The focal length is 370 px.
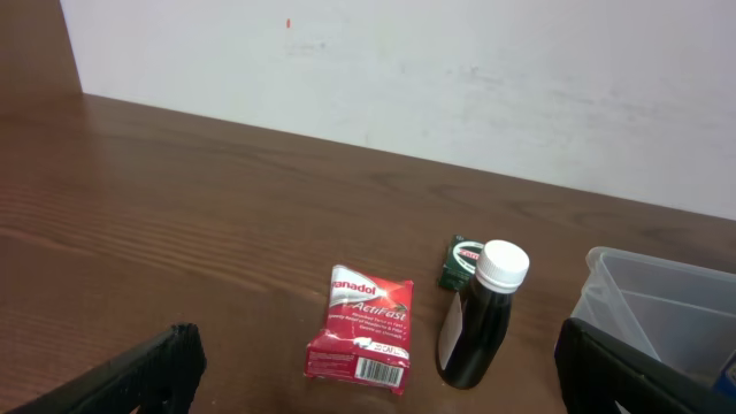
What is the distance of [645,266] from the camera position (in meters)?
0.273

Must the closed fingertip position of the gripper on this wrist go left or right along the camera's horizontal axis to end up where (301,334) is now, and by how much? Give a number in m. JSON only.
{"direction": "left", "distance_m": 0.054}

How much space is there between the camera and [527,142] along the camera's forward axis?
22.97 inches

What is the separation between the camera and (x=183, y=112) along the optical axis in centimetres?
63.4

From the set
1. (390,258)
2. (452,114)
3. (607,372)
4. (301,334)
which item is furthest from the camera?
(452,114)

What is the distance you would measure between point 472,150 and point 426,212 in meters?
0.180

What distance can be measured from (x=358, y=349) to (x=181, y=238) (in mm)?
223

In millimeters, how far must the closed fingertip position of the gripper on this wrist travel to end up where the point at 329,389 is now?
191

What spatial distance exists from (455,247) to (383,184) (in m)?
0.178

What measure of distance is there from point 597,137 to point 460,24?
27.0 cm

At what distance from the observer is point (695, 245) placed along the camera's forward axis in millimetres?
519

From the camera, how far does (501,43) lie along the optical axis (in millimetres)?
516

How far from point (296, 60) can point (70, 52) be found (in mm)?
381

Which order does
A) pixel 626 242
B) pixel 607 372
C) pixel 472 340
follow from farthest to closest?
1. pixel 626 242
2. pixel 472 340
3. pixel 607 372

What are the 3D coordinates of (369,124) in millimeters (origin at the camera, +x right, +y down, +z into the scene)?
(-3, -134, 603)

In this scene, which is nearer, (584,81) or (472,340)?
(472,340)

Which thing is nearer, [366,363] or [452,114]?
[366,363]

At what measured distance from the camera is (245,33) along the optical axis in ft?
1.820

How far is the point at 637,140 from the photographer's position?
55.9 cm

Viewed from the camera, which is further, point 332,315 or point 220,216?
point 220,216

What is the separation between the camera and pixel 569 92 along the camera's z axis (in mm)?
537

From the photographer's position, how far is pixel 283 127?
2.050 feet

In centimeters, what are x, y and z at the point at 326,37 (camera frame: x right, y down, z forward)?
(-6.7, -24.9, 54.3)

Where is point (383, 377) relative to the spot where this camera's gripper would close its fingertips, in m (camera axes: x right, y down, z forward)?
(0.009, 0.083, 0.162)

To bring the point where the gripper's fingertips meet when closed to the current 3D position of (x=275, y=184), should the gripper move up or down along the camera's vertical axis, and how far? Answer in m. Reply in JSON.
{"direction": "up", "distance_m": 0.064}

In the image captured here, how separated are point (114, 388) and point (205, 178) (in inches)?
17.39

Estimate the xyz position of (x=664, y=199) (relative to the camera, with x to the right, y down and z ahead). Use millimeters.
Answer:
(477, -14, 603)
